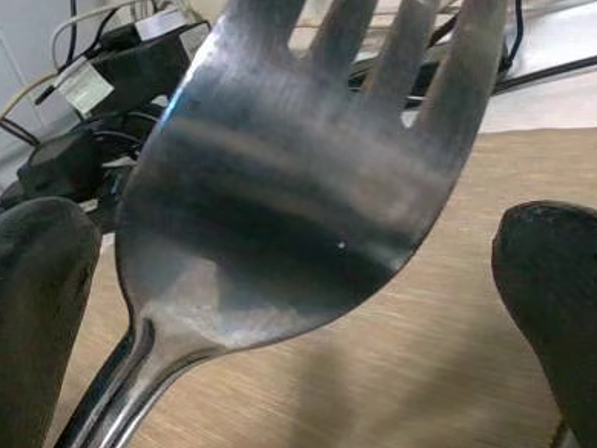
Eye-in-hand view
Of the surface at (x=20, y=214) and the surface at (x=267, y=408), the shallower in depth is the surface at (x=20, y=214).
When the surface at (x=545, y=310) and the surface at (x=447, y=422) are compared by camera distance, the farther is the surface at (x=447, y=422).
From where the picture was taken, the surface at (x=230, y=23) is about 77 millimeters away.
